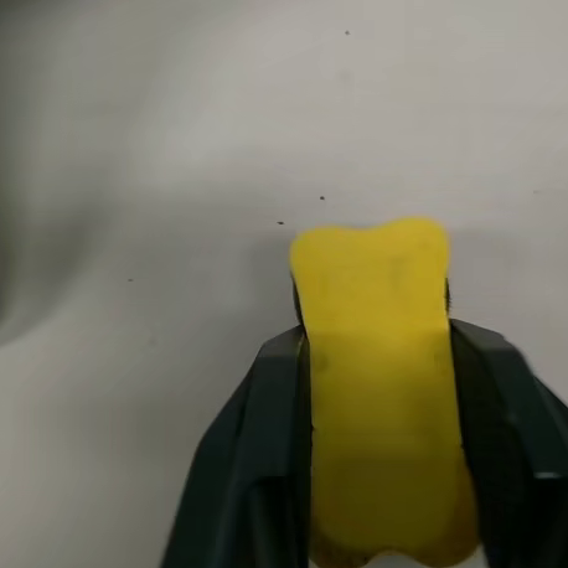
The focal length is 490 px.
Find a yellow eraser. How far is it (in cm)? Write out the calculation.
Pixel: (391, 483)
Endpoints: (372, 228), (394, 552)
Size in pixels = √((394 − 372)² + (552 − 228)²) = 325 px
Physical size ≈ 6.0 cm
Depth = focal length × physical size / size in pixels = 490 × 6.0 / 325 = 9.0 cm
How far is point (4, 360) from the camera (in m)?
0.119
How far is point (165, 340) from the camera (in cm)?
12.0
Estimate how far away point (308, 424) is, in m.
0.080
